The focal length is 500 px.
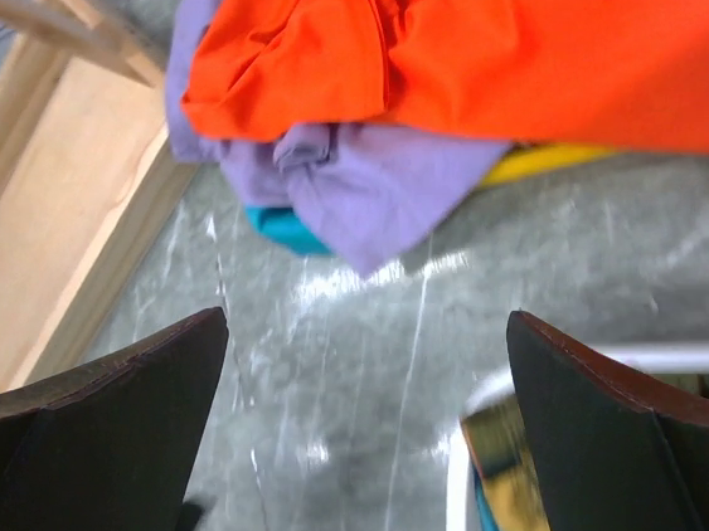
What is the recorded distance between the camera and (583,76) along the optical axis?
254 mm

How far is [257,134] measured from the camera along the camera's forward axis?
33.3 cm

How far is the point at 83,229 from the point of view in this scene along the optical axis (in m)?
0.534

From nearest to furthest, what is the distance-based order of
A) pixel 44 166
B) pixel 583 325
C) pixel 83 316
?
pixel 583 325 → pixel 83 316 → pixel 44 166

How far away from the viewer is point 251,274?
1.466 feet

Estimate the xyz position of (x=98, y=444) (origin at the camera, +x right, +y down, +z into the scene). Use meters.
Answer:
(-0.044, 0.031, 0.087)

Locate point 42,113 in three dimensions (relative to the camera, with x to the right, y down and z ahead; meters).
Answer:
(-0.346, -0.169, 0.562)

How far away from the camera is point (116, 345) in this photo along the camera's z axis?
0.519 meters

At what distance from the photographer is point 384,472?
0.391 meters

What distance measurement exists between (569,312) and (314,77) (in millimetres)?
232

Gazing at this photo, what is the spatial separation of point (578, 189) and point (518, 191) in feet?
0.133

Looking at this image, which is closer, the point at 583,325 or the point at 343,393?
the point at 583,325

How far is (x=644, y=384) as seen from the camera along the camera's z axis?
0.283 feet

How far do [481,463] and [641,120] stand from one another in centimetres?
20.2

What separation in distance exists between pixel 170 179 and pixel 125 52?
11.6cm

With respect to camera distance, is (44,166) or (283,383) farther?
(44,166)

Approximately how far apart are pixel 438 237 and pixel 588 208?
10.7cm

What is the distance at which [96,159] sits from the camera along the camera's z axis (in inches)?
20.69

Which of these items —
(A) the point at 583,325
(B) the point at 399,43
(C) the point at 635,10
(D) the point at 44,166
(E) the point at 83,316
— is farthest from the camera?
(D) the point at 44,166

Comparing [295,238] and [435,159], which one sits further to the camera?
[295,238]

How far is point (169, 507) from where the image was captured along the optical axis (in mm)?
114

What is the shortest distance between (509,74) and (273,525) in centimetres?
40.5

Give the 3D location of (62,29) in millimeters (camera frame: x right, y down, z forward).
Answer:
(-230, -187, 398)
